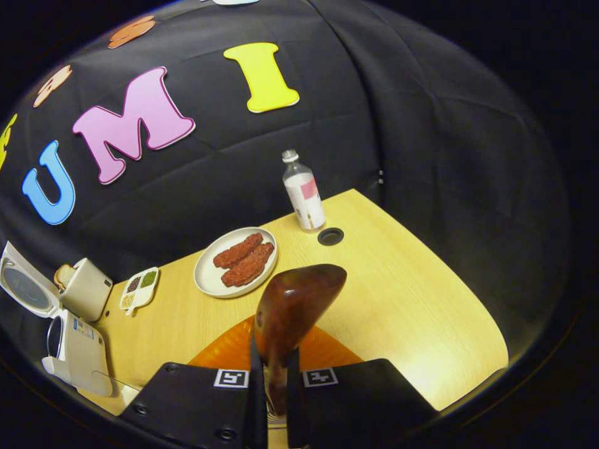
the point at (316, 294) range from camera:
7 centimetres.
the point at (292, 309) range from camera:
7 centimetres.
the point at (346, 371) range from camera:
6 centimetres.
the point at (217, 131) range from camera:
48 centimetres.
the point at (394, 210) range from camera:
83 centimetres.
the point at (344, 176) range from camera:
75 centimetres.
